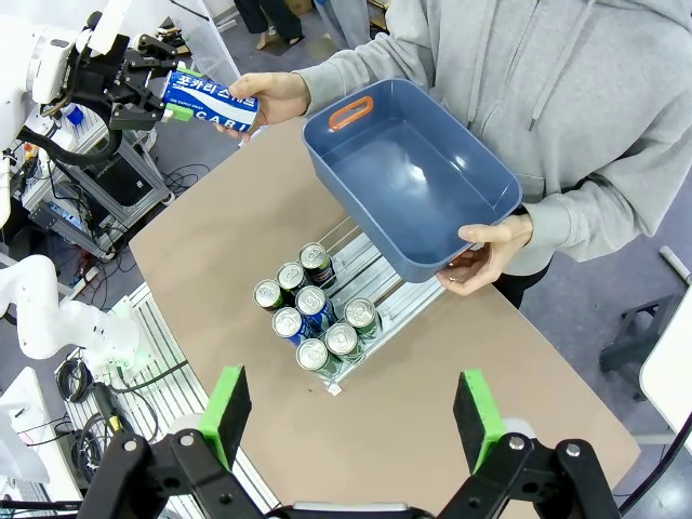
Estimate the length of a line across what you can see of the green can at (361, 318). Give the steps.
Real size ≈ 4.7 cm
Opposite edges: (353, 327), (374, 307)
Size in pixels = sqrt((374 - 353)^2 + (327 - 307)^2) = 29 px
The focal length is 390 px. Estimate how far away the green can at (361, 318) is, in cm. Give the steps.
Distance = focal length * real size / size in pixels = 390 * 4.7 / 29 = 63.2 cm
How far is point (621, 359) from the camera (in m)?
1.295
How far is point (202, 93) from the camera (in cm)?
43.6
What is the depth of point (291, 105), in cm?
53.2
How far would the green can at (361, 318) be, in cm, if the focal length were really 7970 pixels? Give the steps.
Distance = focal length * real size / size in pixels = 7970 * 4.7 / 29 = 1291.7 cm
